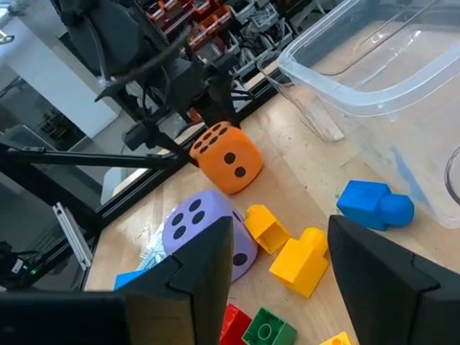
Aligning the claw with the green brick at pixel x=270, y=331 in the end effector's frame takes 0.6 centimetres to the right and 15.3 centimetres down.
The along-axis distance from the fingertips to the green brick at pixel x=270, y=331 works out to 9.6 centimetres.
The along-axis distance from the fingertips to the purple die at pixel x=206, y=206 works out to 20.0 centimetres.
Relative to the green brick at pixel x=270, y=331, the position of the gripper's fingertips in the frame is higher.
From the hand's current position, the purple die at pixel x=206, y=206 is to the left.
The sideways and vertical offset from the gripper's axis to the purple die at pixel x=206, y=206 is 5.7 centimetres to the left and 9.1 centimetres down.
